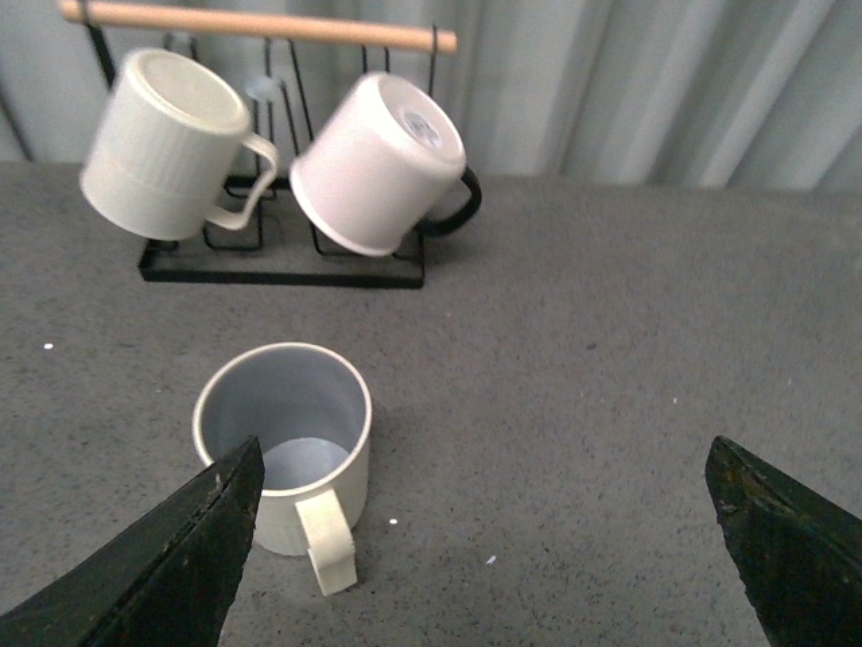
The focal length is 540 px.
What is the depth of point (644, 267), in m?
0.500
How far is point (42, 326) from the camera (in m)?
0.387
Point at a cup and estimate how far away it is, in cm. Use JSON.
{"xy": [175, 128], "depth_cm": 31.2}
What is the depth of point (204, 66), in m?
0.353
